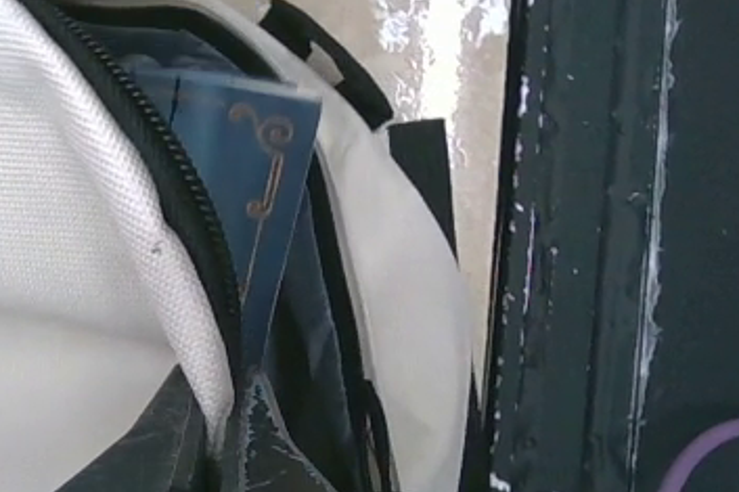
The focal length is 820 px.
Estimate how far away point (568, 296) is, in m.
0.349
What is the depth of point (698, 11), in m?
0.353
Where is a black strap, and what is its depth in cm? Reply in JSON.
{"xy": [285, 21], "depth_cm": 34.8}
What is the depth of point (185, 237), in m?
0.128
